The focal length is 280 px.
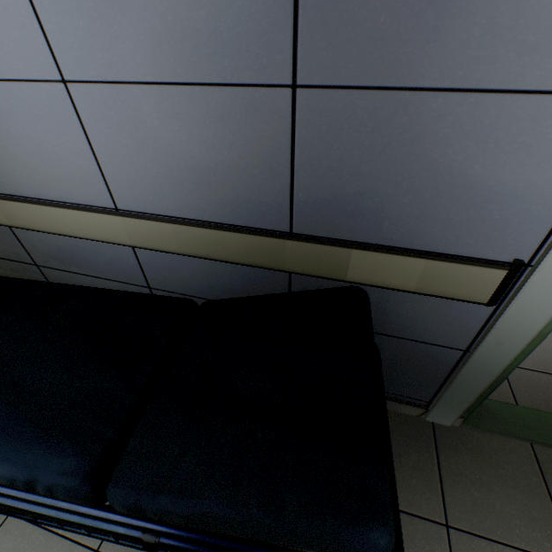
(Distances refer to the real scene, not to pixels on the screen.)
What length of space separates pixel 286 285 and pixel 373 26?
0.93 m

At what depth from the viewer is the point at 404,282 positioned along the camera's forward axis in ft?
3.50

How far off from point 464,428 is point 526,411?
0.40 m

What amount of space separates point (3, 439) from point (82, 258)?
100 centimetres

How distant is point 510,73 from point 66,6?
123 centimetres

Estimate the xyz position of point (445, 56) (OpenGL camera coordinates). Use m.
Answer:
(0.41, 0.53, -0.69)

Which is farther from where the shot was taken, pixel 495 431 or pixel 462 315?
pixel 495 431

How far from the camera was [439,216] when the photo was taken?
0.93 m

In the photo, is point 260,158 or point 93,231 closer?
point 260,158

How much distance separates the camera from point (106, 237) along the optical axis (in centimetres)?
135

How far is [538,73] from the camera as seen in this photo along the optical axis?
663 millimetres

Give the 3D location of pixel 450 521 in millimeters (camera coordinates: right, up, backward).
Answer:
(809, -1138, -1328)

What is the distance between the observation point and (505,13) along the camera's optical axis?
2.03 feet

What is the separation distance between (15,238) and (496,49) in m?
2.29

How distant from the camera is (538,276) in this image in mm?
943

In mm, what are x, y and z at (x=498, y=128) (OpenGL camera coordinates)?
(584, 390, -746)

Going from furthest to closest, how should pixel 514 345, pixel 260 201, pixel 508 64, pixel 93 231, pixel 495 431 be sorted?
pixel 495 431 > pixel 93 231 > pixel 514 345 > pixel 260 201 > pixel 508 64

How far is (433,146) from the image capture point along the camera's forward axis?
0.81 meters

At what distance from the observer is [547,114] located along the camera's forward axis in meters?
0.71

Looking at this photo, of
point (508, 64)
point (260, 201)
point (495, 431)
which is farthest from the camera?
point (495, 431)

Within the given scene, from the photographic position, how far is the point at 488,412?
5.48 ft

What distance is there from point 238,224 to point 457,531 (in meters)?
1.69
